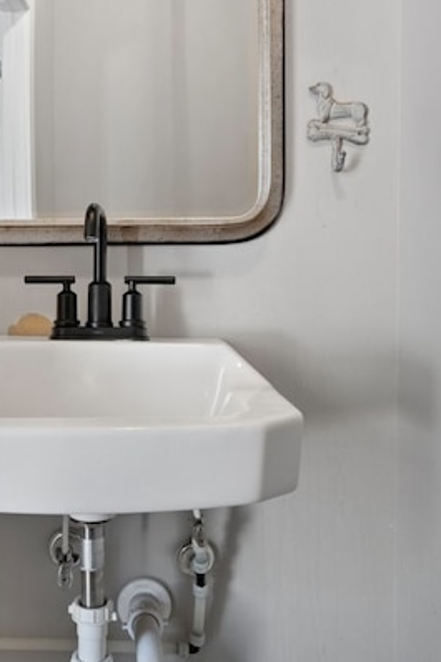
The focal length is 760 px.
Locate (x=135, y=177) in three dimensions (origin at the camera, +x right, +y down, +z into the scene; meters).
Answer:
(-0.12, -0.22, 1.05)

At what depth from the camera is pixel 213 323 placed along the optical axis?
107cm

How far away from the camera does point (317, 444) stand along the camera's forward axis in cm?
109

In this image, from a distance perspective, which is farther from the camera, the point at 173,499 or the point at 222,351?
the point at 222,351

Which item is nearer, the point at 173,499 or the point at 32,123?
the point at 173,499

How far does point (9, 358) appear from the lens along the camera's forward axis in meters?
0.92

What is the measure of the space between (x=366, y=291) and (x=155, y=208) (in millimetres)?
315

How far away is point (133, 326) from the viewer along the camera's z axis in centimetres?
96

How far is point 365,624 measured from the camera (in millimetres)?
1110

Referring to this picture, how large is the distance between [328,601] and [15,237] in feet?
2.18

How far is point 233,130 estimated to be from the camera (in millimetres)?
1055

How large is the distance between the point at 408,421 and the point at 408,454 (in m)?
0.04

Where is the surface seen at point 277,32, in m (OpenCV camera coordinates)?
(0.08, -0.42, 1.04)

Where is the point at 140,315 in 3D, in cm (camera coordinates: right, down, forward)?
(-11, -2, 99)

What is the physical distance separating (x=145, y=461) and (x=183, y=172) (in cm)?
55

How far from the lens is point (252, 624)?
110 centimetres

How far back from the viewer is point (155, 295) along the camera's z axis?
3.47 feet

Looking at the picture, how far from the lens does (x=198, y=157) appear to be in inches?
41.5

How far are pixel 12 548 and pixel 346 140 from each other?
2.41 feet

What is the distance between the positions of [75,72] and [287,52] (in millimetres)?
299

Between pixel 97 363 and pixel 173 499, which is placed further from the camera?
pixel 97 363
